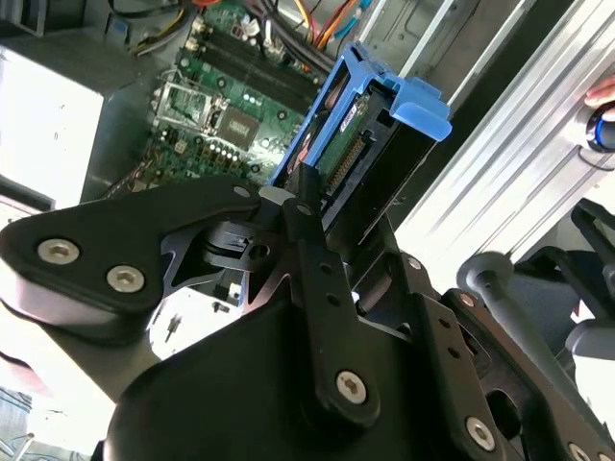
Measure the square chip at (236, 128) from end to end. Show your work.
True span ~ 4.0 cm
Opposite edges: (222, 120), (253, 137)
Apparent span = sqrt((253 - 222)**2 + (137 - 120)**2) = 35 px
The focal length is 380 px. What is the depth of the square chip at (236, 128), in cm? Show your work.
Depth = focal length * true span / apparent span = 380 * 4.0 / 35 = 43.4 cm
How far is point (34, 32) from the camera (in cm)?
27.2
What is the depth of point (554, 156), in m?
0.462
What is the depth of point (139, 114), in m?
0.391
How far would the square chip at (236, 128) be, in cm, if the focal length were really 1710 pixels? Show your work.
Depth = focal length * true span / apparent span = 1710 * 4.0 / 35 = 195.4 cm
